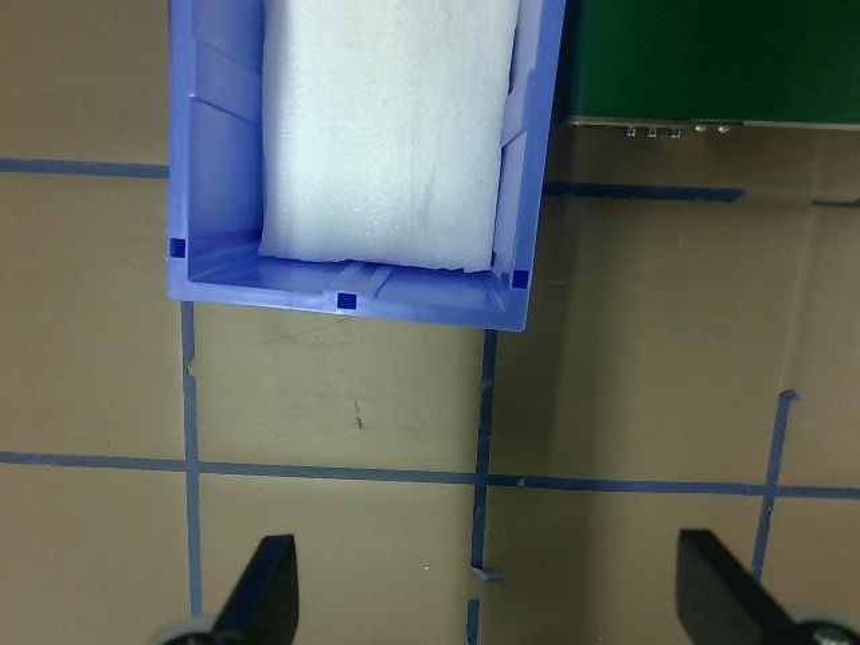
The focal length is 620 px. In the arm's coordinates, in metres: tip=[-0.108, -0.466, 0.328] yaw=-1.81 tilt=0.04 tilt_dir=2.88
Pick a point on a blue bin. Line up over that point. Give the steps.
Blue bin: pixel (217, 265)
Where the gripper would land: (452, 331)
Error right in the picture ≈ -0.146 m
Error up in the picture ≈ 0.063 m
Picture right, in the arm's axes = (cos(yaw), sin(yaw)) = (cos(-1.81), sin(-1.81)) = (-0.237, -0.972)
Picture up, in the arm's axes = (-sin(yaw), cos(yaw)) = (0.972, -0.237)
Move = error right × picture right + error up × picture up = -0.146 × (-0.237, -0.972) + 0.063 × (0.972, -0.237) = (0.096, 0.127) m
Target = tip + move = (-0.108, -0.466) + (0.096, 0.127) = (-0.012, -0.339) m
Distance to move = √(0.096² + 0.127²) = 0.159 m
Lined up to begin with (within 0.02 m)? 0.159 ≥ 0.02, so no
